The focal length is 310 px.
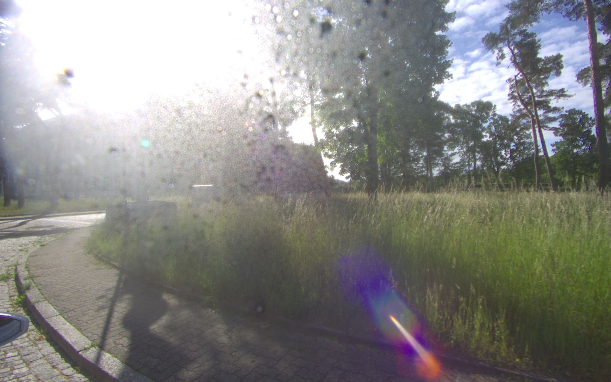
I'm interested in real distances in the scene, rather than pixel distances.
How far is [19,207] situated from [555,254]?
36.1 meters

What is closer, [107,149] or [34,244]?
[34,244]

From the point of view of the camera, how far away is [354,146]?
20181 millimetres

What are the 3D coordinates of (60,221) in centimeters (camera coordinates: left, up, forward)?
(1330, -131, 1696)

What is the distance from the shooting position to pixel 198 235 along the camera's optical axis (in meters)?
5.62

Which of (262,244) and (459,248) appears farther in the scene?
(262,244)

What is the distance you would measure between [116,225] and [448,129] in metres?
43.7

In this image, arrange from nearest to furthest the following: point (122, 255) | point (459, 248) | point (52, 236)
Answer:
point (459, 248) → point (122, 255) → point (52, 236)

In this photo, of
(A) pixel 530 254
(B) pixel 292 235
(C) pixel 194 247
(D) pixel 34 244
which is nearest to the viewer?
(A) pixel 530 254

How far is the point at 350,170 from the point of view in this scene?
2150 centimetres

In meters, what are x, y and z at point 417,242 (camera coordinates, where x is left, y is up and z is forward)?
(-1.52, -0.59, 4.24)

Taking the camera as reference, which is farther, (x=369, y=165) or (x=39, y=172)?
(x=39, y=172)

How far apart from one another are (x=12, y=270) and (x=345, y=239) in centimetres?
690

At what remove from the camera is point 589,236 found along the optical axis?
3177 millimetres

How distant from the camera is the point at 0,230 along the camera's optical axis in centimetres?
1334

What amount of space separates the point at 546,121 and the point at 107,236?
54437 millimetres

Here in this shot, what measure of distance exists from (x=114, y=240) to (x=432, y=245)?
7.20 metres

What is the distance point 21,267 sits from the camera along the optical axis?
20.1ft

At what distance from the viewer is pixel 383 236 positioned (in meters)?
4.25

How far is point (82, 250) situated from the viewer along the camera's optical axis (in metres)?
7.91

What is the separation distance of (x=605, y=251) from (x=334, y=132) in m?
16.0

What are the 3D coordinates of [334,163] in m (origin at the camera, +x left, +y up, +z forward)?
(-1.70, 1.92, 18.66)

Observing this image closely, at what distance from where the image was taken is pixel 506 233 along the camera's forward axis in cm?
332
